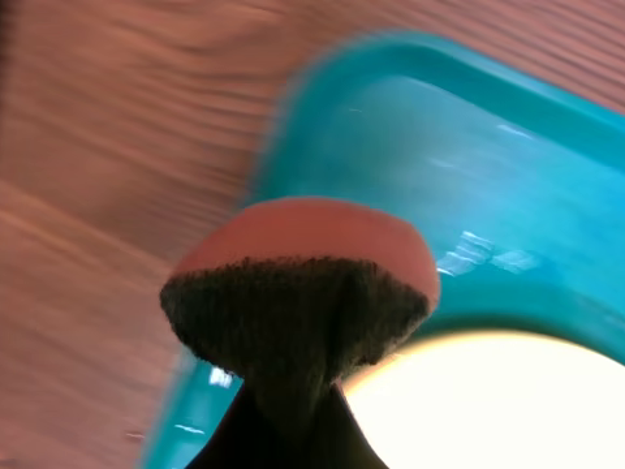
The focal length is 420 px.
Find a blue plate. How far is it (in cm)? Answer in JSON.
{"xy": [544, 190], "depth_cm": 18.2}
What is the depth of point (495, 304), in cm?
19.6
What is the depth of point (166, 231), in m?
0.209
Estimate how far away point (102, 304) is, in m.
0.223
